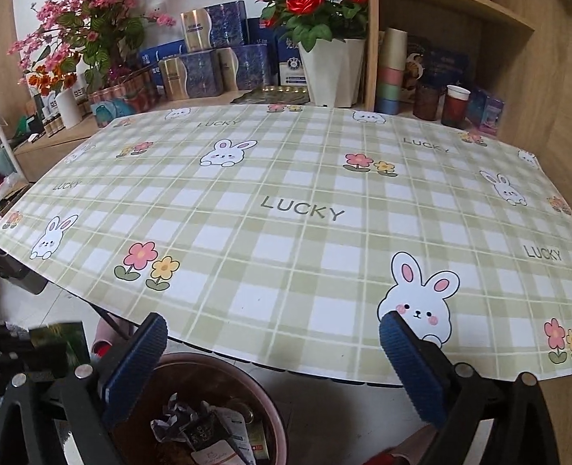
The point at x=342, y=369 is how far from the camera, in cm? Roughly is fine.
Approx. 17 centimeters.

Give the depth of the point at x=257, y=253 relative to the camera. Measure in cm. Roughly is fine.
Approx. 25 centimeters.

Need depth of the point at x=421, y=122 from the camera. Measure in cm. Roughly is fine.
Approx. 51 centimeters.

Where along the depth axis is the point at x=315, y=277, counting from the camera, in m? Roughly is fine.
Approx. 0.23 meters.

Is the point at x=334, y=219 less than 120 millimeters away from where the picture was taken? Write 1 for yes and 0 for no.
0

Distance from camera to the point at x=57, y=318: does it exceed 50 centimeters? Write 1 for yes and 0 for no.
1

